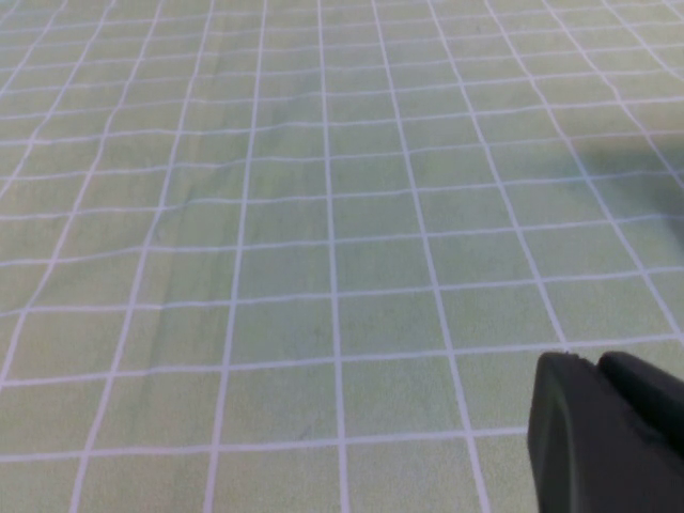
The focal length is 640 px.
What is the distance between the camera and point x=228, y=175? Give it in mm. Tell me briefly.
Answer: Measured from the camera, point x=228, y=175 is 386 millimeters away.
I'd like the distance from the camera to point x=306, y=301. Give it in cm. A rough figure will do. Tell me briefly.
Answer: The camera is separated from point x=306, y=301 by 31 centimeters.
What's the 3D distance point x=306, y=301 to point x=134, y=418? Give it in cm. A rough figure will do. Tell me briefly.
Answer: From point x=306, y=301 to point x=134, y=418 it is 9 centimeters.
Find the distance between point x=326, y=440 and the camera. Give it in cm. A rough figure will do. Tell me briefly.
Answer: The camera is separated from point x=326, y=440 by 25 centimeters.
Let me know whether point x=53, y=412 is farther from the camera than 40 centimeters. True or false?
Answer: false
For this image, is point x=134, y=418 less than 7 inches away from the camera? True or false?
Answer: false
